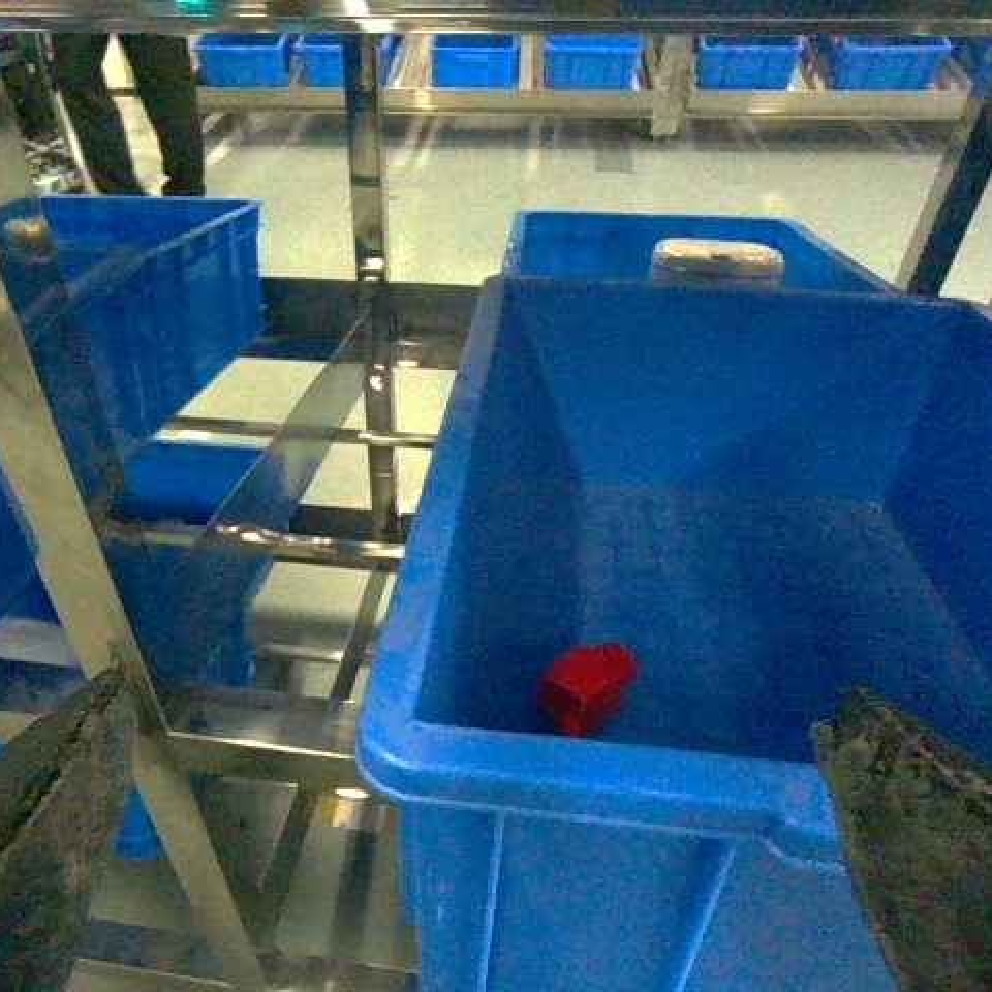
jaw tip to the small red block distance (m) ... 0.371
